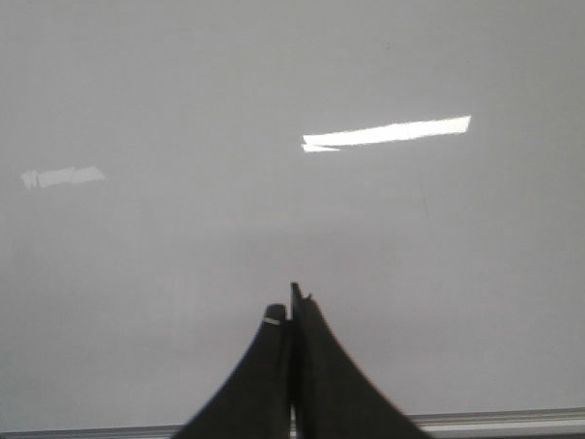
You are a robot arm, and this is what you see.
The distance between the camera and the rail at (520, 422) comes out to 338 mm.
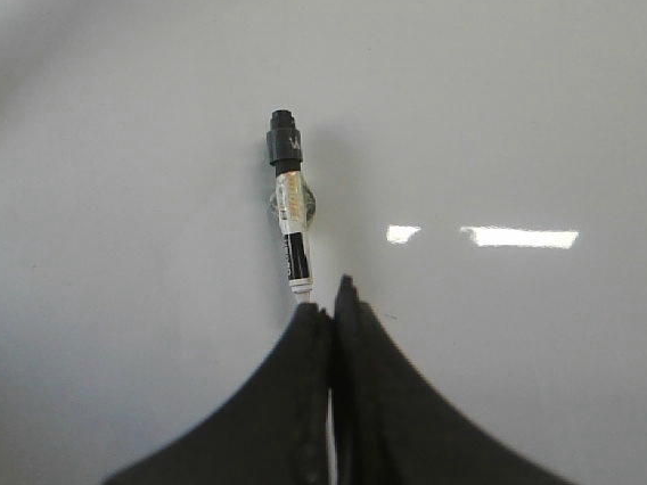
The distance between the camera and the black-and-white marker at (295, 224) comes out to 346 mm.
